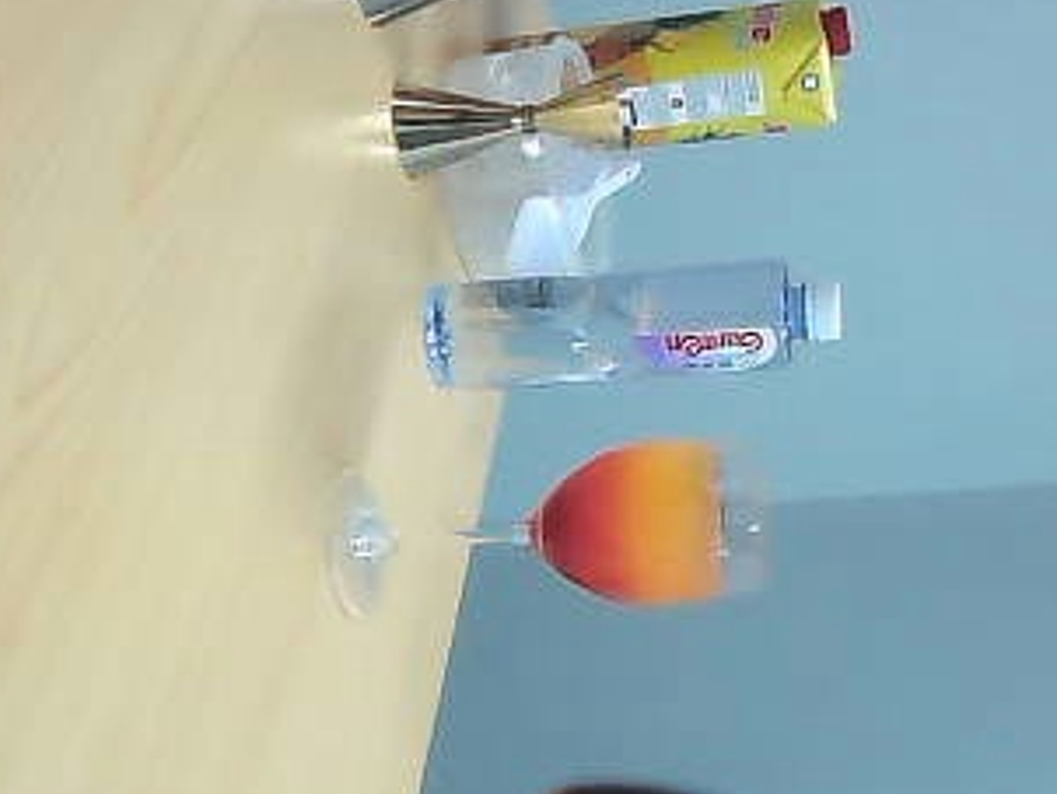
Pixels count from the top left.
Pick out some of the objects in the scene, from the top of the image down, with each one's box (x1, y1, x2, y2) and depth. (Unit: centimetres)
- metal jigger: [392, 77, 630, 175], 88.3 cm
- clear plastic water bottle: [424, 262, 844, 388], 87.1 cm
- wine glass: [329, 437, 770, 616], 72.5 cm

